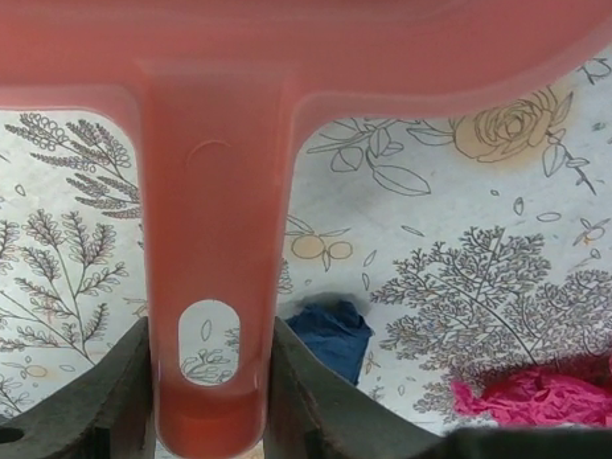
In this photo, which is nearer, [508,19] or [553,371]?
[508,19]

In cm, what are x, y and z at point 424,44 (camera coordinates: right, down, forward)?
(1.9, -3.1, 10.1)

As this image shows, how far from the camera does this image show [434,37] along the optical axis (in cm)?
10.1

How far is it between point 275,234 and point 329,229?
0.257 ft

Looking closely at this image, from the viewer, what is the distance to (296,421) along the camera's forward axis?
0.271 feet

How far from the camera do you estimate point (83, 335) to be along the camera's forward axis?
0.210m

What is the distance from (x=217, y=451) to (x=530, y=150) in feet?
0.388

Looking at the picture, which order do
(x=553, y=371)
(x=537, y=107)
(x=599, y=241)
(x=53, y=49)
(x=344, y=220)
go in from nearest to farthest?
(x=53, y=49)
(x=537, y=107)
(x=344, y=220)
(x=599, y=241)
(x=553, y=371)

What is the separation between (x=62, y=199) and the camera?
16.1 cm

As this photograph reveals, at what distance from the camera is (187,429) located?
122mm

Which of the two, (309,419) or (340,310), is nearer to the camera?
(309,419)

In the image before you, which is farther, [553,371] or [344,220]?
[553,371]

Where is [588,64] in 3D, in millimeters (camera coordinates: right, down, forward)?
(68, -40, 155)

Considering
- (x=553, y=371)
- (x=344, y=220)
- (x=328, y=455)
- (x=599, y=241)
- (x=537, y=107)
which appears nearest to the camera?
(x=328, y=455)

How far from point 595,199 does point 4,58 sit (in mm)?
171

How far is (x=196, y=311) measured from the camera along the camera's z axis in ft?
0.388

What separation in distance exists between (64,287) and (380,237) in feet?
0.356

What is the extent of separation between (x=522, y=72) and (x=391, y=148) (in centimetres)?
6.8

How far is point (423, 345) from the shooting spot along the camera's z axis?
0.787 ft

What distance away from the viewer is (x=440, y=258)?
0.201 m

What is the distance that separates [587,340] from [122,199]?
0.642ft

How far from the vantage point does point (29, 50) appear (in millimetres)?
92

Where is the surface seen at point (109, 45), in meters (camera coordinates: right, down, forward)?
(-0.033, -0.031, 0.093)
